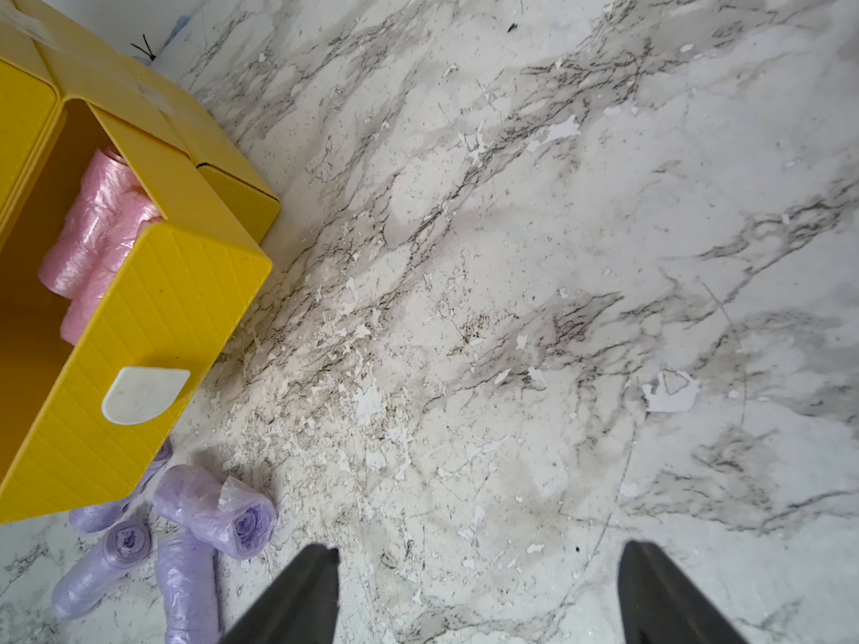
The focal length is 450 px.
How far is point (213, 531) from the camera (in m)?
0.300
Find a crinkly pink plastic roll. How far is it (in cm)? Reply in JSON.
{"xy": [118, 236], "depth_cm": 27.0}
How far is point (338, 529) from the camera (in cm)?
29.7
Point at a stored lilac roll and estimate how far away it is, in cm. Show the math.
Pixel: (123, 547)
Edge pixels: (54, 614), (145, 526)
Span in the image = √((145 - 54)² + (614 - 526)²) = 127 px
Real span ≈ 10.5 cm
Distance from the camera = focal length × real span / span in the image = 450 × 10.5 / 127 = 37.2 cm
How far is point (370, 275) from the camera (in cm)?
32.1
